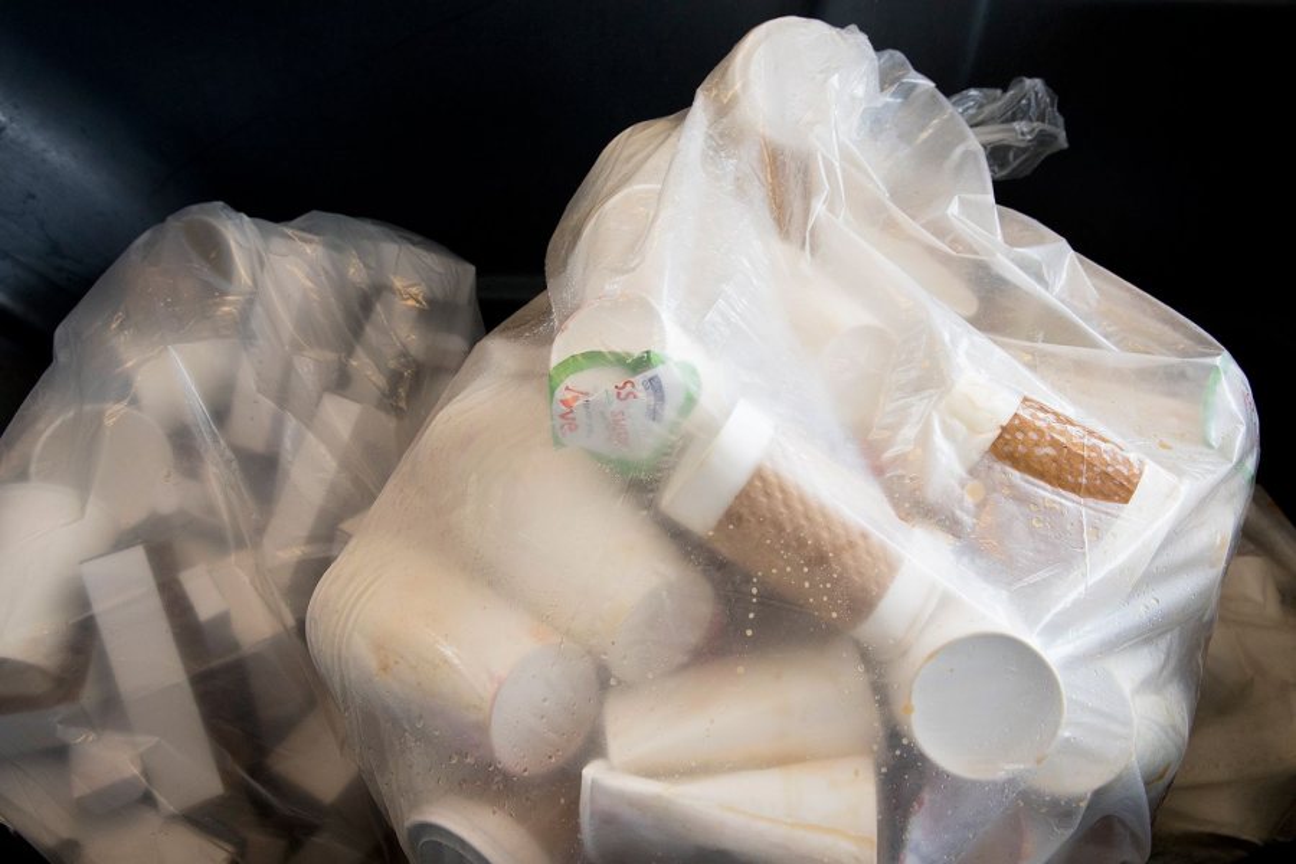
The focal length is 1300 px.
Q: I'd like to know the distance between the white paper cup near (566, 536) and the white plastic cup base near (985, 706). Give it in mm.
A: 169
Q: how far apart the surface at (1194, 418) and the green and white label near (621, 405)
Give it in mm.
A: 266
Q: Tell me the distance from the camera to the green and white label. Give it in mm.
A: 483
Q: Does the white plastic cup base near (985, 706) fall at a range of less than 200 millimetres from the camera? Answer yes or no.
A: No.
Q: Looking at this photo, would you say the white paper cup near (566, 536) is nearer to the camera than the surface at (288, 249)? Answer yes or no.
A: Yes.
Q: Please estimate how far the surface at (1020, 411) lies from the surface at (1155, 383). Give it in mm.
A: 110
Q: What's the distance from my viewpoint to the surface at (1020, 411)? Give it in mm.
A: 515
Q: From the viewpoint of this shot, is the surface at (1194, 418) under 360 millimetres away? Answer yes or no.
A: No.
